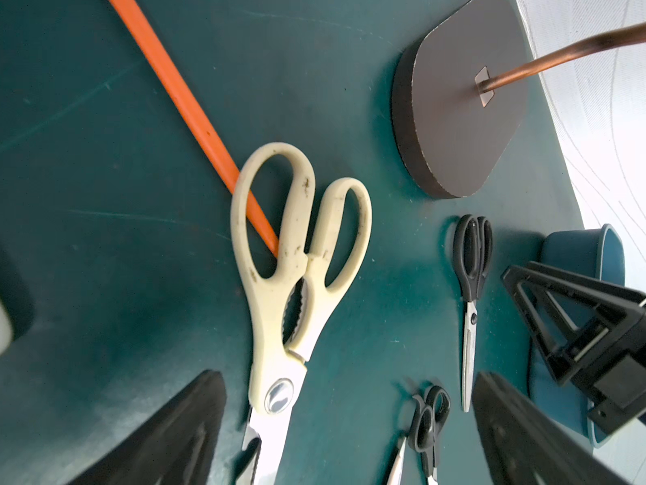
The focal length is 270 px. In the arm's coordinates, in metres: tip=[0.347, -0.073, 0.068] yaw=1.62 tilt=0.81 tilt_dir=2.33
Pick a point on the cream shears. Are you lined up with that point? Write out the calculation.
Cream shears: at (297, 258)
Where the gripper would land if lowered vertically: (288, 346)
Offset right in the image ≈ 0.002 m
Offset up in the image ≈ 0.040 m
Image right, in the arm's axes = (cos(yaw), sin(yaw)) = (cos(1.62), sin(1.62)) = (-0.049, 0.999)
Image up, in the arm's axes = (-sin(yaw), cos(yaw)) = (-0.999, -0.049)
Move = offset right * image right + offset up * image up = 0.002 * (-0.049, 0.999) + 0.040 * (-0.999, -0.049) = (-0.040, 0.000) m
Goal = tip + move = (0.347, -0.073) + (-0.040, 0.000) = (0.307, -0.073) m
Distance to move = sqrt((-0.040)^2 + 0.000^2) = 0.040 m
Lined up (within 0.02 m)? 0.040 >= 0.02, so no
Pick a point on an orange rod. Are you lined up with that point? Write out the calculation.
Orange rod: at (183, 95)
Where the gripper would land if lowered vertically: (288, 346)
Offset right in the image ≈ -0.045 m
Offset up in the image ≈ 0.102 m
Image right, in the arm's axes = (cos(yaw), sin(yaw)) = (cos(1.62), sin(1.62)) = (-0.049, 0.999)
Image up, in the arm's axes = (-sin(yaw), cos(yaw)) = (-0.999, -0.049)
Move = offset right * image right + offset up * image up = -0.045 * (-0.049, 0.999) + 0.102 * (-0.999, -0.049) = (-0.100, -0.050) m
Goal = tip + move = (0.347, -0.073) + (-0.100, -0.050) = (0.247, -0.123) m
Distance to move = sqrt((-0.100)^2 + (-0.050)^2) = 0.112 m
Lined up (within 0.02 m)? 0.112 >= 0.02, so no
